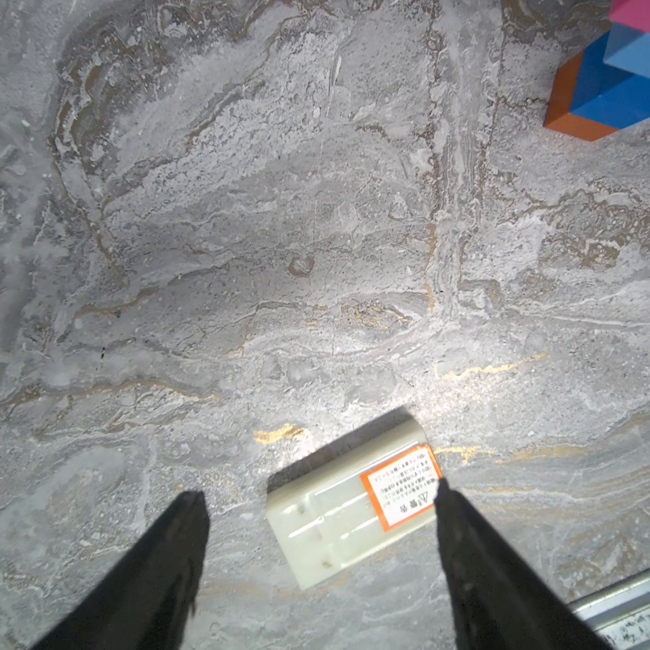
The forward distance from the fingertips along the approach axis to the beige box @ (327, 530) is 2.5 inches.
